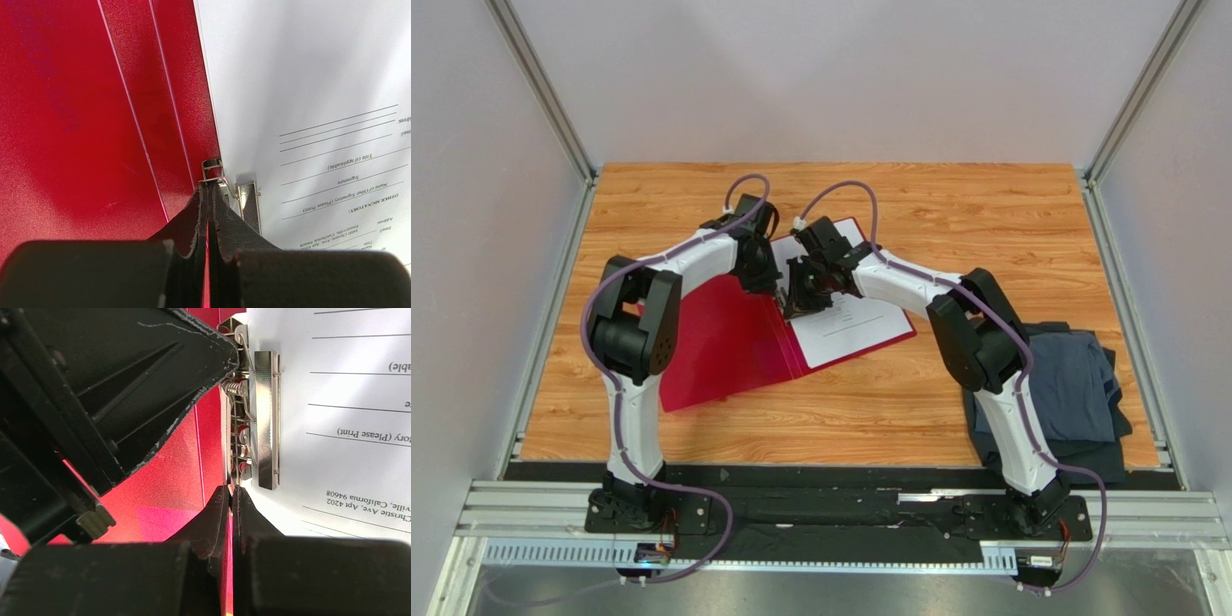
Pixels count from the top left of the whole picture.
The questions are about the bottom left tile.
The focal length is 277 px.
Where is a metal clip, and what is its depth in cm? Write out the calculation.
Pixel: (266, 417)
Opposite edges: (265, 350), (270, 489)
Span in pixels = sqrt((270 - 265)**2 + (489 - 350)**2) = 139 px
True span ~ 7.0 cm
Depth = focal length * true span / span in pixels = 277 * 7.0 / 139 = 13.9 cm
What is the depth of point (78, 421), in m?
0.076
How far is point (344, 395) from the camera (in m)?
0.115
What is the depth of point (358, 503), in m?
0.129
